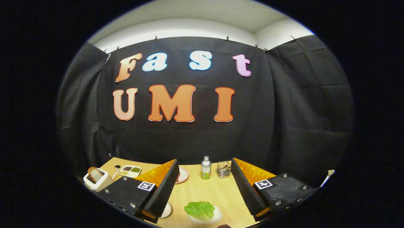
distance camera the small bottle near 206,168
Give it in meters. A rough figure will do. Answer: Close to 0.53 meters.
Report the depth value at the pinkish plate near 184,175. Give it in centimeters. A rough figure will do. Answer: Around 58 centimeters.
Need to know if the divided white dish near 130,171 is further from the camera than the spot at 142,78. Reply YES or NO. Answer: NO
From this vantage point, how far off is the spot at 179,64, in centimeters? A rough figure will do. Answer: It's 79 centimeters away.
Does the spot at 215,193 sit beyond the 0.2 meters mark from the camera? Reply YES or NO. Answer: YES
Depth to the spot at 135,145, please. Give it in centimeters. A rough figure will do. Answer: 79 centimeters or so.
